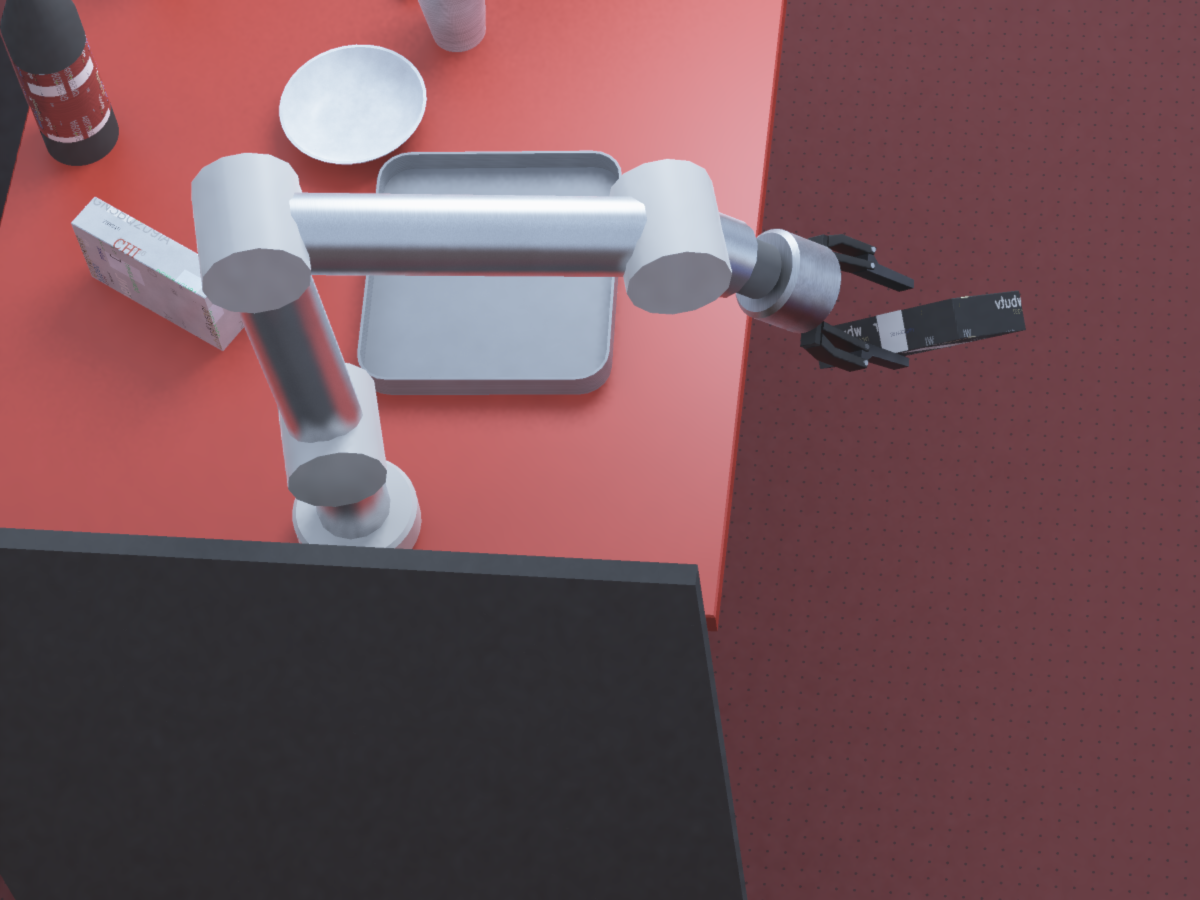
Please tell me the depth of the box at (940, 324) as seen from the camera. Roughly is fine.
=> Roughly 3.0 m.
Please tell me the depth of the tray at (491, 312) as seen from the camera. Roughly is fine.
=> Roughly 3.3 m.
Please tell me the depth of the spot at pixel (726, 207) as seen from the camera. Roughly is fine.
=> Roughly 3.4 m.
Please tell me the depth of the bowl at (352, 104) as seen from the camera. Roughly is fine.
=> Roughly 3.5 m.
